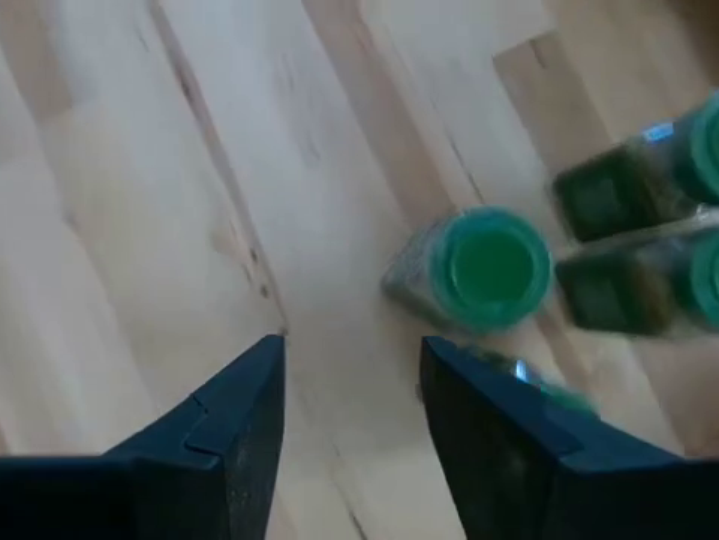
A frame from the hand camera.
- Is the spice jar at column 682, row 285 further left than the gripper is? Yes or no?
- No.
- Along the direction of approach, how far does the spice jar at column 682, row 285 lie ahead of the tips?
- 7.4 cm.
